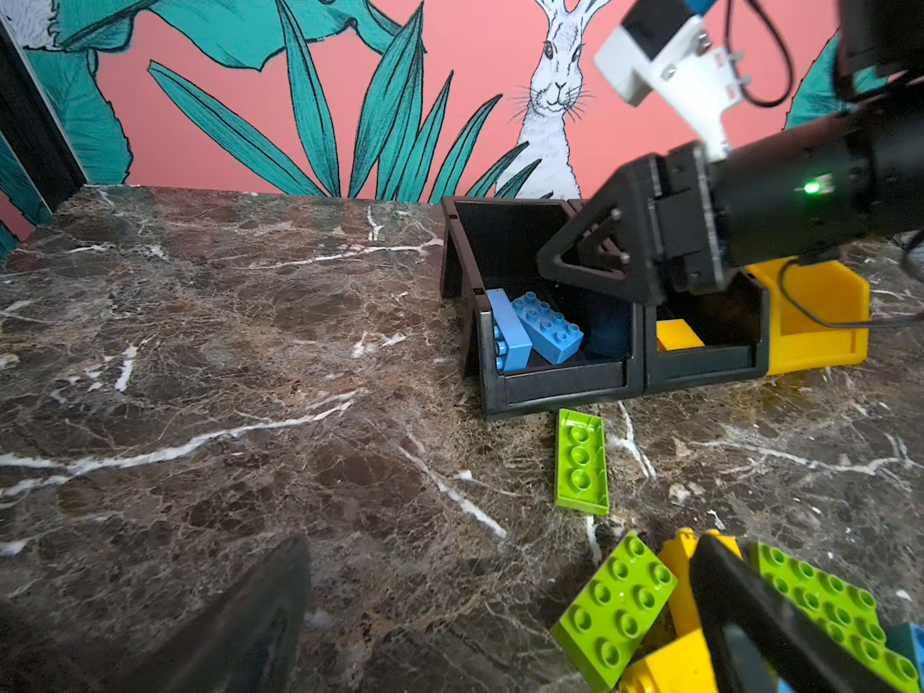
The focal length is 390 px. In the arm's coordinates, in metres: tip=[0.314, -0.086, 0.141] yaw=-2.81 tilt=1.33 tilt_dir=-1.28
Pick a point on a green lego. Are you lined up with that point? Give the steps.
Green lego: pixel (608, 617)
Spot straight below the gripper: (447, 681)
Offset right in the image ≈ 0.074 m
Offset up in the image ≈ 0.020 m
Image right, in the arm's axes = (cos(yaw), sin(yaw)) = (cos(-2.81), sin(-2.81)) = (-0.946, -0.326)
Image up, in the arm's axes = (-sin(yaw), cos(yaw)) = (0.326, -0.946)
Move = offset right × image right + offset up × image up = 0.074 × (-0.946, -0.326) + 0.020 × (0.326, -0.946) = (-0.063, -0.043) m
New position = tip + move = (0.314, -0.086) + (-0.063, -0.043) = (0.251, -0.129) m
Distance to move = √((-0.063)² + (-0.043)²) = 0.076 m
Lined up (within 0.02 m)? 0.076 ≥ 0.02, so no
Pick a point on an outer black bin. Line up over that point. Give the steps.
Outer black bin: pixel (497, 234)
Spot straight below the gripper: (447, 681)
Offset right in the image ≈ 0.017 m
Offset up in the image ≈ 0.295 m
Image right, in the arm's axes = (cos(yaw), sin(yaw)) = (cos(-2.81), sin(-2.81)) = (-0.946, -0.326)
Image up, in the arm's axes = (-sin(yaw), cos(yaw)) = (0.326, -0.946)
Move = offset right × image right + offset up × image up = 0.017 × (-0.946, -0.326) + 0.295 × (0.326, -0.946) = (0.080, -0.285) m
New position = tip + move = (0.314, -0.086) + (0.080, -0.285) = (0.394, -0.371) m
Distance to move = √(0.080² + (-0.285)²) = 0.296 m
Already lined up (within 0.02 m)? 0.296 ≥ 0.02, so no
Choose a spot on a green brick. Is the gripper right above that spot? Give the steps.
Green brick: pixel (839, 604)
Spot straight below the gripper: (447, 681)
Offset right in the image ≈ 0.215 m
Offset up in the image ≈ 0.033 m
Image right, in the arm's axes = (cos(yaw), sin(yaw)) = (cos(-2.81), sin(-2.81)) = (-0.946, -0.326)
Image up, in the arm's axes = (-sin(yaw), cos(yaw)) = (0.326, -0.946)
Move = offset right × image right + offset up × image up = 0.215 × (-0.946, -0.326) + 0.033 × (0.326, -0.946) = (-0.193, -0.101) m
New position = tip + move = (0.314, -0.086) + (-0.193, -0.101) = (0.121, -0.187) m
Distance to move = √((-0.193)² + (-0.101)²) = 0.218 m
Lined up (within 0.02 m)? 0.218 ≥ 0.02, so no
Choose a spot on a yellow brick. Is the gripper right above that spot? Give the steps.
Yellow brick: pixel (678, 335)
Spot straight below the gripper: (447, 681)
Offset right in the image ≈ 0.171 m
Offset up in the image ≈ 0.205 m
Image right, in the arm's axes = (cos(yaw), sin(yaw)) = (cos(-2.81), sin(-2.81)) = (-0.946, -0.326)
Image up, in the arm's axes = (-sin(yaw), cos(yaw)) = (0.326, -0.946)
Move = offset right × image right + offset up × image up = 0.171 × (-0.946, -0.326) + 0.205 × (0.326, -0.946) = (-0.095, -0.250) m
New position = tip + move = (0.314, -0.086) + (-0.095, -0.250) = (0.219, -0.336) m
Distance to move = √((-0.095)² + (-0.250)²) = 0.267 m
Lined up (within 0.02 m)? 0.267 ≥ 0.02, so no
